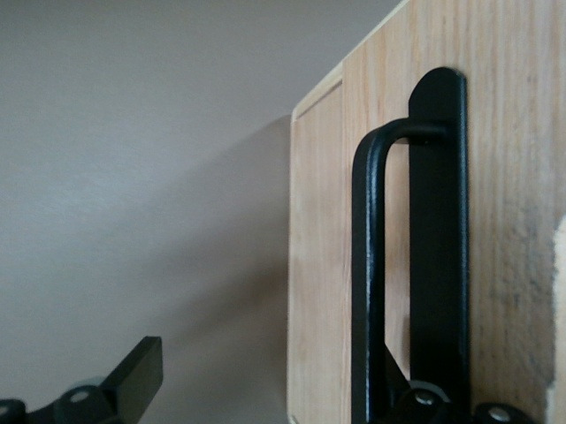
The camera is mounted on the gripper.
**In the image from the wrist camera, what shift lines the gripper up on the handle near (367, 264)?**
39 mm to the right and 45 mm up, then it's aligned.

